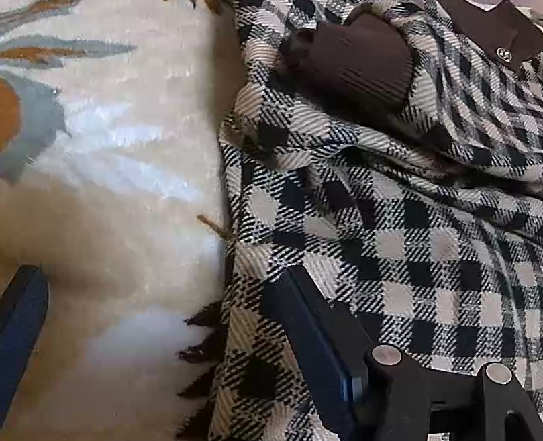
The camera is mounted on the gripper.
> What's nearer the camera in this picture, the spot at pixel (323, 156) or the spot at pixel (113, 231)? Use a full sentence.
In the comparison between the spot at pixel (323, 156) and the spot at pixel (113, 231), the closer to the camera is the spot at pixel (113, 231).
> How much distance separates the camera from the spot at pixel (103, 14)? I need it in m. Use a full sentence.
The spot at pixel (103, 14) sits 0.188 metres from the camera.
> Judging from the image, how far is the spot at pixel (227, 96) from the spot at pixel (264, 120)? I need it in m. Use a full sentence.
Between the spot at pixel (227, 96) and the spot at pixel (264, 120), the distance is 0.041 metres.
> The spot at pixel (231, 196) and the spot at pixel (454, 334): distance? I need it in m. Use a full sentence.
Measured in 3D, the distance from the spot at pixel (231, 196) to the spot at pixel (454, 334) is 0.116 metres.
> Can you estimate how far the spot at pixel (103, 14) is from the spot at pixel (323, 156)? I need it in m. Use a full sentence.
The Euclidean distance from the spot at pixel (323, 156) to the spot at pixel (103, 14) measures 0.140 metres.
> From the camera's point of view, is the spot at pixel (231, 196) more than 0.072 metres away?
Yes.
